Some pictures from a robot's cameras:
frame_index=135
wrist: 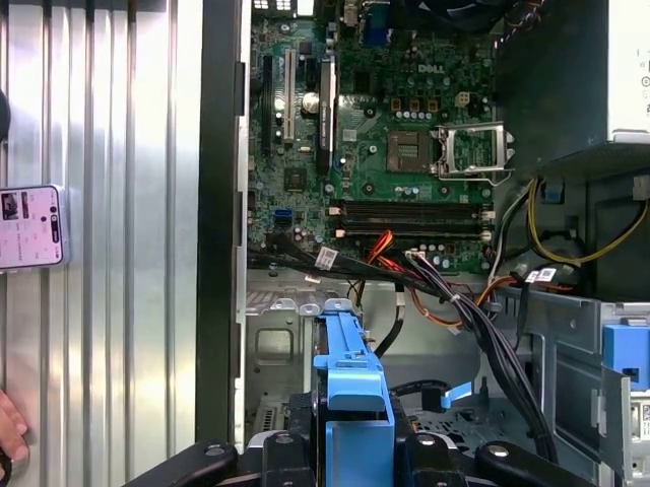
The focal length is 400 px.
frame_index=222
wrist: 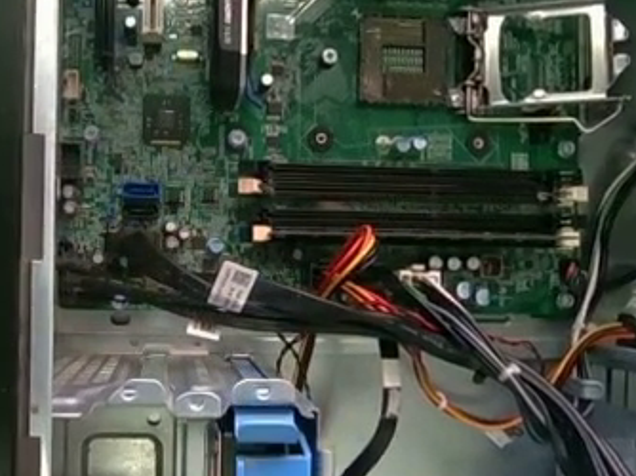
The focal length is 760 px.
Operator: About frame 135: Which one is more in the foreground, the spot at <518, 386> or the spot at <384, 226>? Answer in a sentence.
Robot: That would be the spot at <518, 386>.
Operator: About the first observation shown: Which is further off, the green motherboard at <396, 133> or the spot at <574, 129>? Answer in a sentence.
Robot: I think the green motherboard at <396, 133>.
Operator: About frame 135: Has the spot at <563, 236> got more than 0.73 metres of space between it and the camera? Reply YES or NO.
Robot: NO.
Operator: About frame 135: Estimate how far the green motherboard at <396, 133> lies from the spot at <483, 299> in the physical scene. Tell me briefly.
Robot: Straight line: 0.179 metres.
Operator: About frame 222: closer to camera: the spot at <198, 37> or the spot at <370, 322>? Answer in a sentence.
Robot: The spot at <370, 322> sits closer.
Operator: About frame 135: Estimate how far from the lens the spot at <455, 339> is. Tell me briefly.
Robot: Roughly 0.414 metres.
